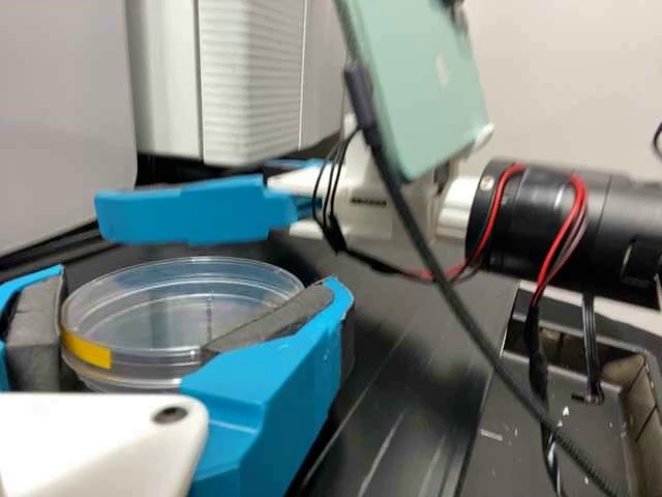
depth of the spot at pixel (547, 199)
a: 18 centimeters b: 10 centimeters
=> a
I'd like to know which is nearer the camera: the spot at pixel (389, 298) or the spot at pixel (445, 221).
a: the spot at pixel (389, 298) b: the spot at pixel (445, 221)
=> b
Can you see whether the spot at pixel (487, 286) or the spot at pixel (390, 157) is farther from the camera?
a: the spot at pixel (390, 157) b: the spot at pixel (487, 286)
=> b
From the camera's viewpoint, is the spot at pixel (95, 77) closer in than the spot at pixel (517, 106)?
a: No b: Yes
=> b
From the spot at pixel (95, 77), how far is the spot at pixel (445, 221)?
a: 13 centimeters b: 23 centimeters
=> b
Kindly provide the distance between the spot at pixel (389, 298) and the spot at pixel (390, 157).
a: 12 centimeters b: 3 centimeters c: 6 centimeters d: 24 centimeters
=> a
